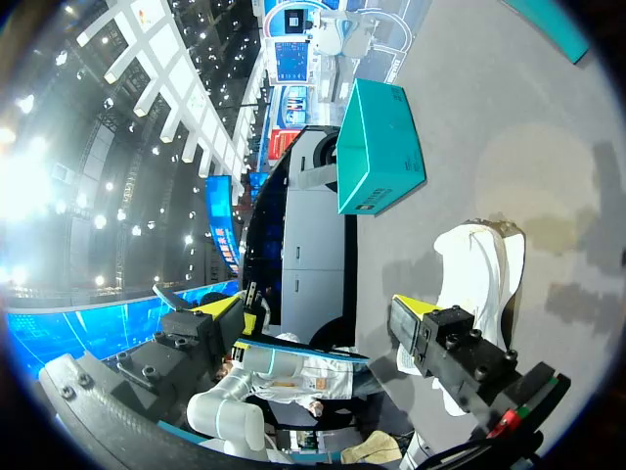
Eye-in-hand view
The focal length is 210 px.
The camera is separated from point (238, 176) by 6.54 meters.
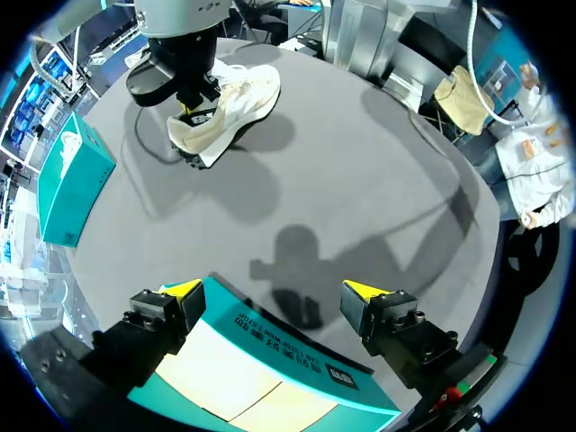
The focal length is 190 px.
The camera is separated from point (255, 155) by 0.35 meters.
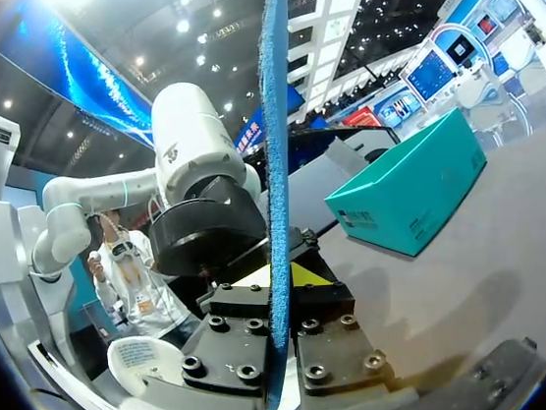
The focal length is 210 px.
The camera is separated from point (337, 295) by 0.08 meters.
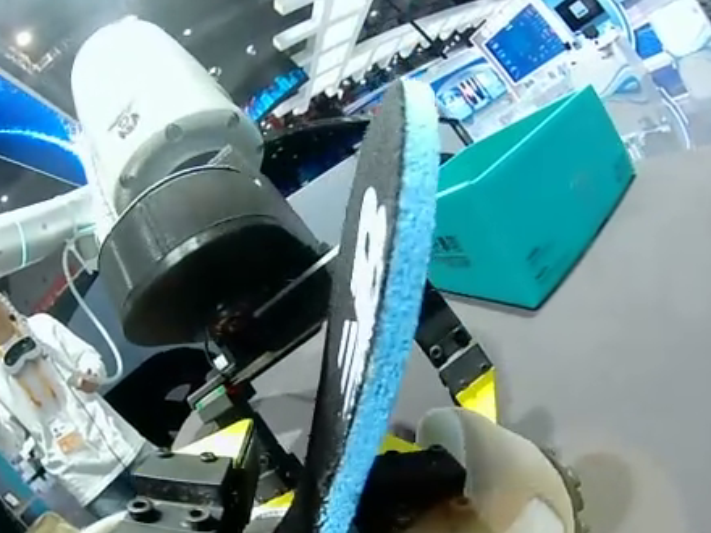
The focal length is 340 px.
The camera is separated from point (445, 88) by 6.29 meters.
